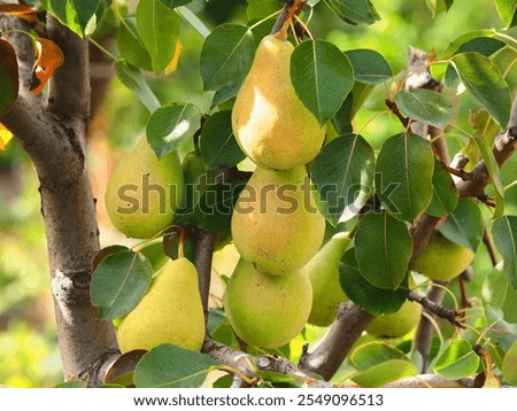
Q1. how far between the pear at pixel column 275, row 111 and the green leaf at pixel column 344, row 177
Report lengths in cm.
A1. Approx. 7.7cm.

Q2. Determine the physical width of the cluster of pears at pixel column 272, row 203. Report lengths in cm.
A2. Approx. 6.2cm.

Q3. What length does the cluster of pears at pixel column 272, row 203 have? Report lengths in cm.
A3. Approx. 24.8cm.

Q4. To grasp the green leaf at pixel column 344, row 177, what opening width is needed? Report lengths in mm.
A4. Approx. 48mm.

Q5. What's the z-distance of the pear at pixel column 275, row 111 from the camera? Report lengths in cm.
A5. Approx. 106.1cm.

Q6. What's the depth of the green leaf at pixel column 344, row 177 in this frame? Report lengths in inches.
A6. Approx. 42.9in.

